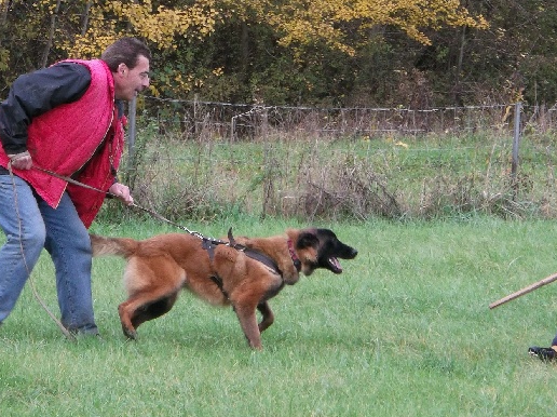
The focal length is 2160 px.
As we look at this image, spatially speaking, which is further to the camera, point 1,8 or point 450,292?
point 1,8

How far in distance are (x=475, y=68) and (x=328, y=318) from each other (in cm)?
3951

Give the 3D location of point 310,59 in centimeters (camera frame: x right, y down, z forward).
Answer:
(75, -350, 5091)

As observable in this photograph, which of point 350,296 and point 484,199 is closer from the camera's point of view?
point 350,296

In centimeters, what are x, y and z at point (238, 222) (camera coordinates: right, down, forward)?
(-47, 16, 2512)

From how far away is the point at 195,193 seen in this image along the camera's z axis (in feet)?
84.0

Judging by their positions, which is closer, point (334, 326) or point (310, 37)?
point (334, 326)

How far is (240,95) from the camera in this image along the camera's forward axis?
5042cm

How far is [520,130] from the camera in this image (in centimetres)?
2897

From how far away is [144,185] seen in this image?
2531cm

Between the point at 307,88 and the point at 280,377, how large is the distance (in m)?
38.9

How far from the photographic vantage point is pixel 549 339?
596 inches

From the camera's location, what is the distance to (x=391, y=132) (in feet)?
96.7

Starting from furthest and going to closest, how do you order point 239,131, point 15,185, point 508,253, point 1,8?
point 1,8 > point 239,131 > point 508,253 > point 15,185

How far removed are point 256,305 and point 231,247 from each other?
0.51 metres

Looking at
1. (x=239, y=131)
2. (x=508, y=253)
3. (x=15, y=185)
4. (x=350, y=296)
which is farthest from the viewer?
(x=239, y=131)

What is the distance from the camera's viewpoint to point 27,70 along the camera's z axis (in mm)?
44873

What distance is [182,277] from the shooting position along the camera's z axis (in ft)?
47.2

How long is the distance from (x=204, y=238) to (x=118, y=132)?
1.05 meters

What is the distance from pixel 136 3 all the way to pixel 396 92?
10557 millimetres

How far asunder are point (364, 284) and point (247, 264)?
421 cm

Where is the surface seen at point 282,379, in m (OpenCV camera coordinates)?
(0.02, 0.94, 11.91)

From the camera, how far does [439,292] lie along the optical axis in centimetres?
1794
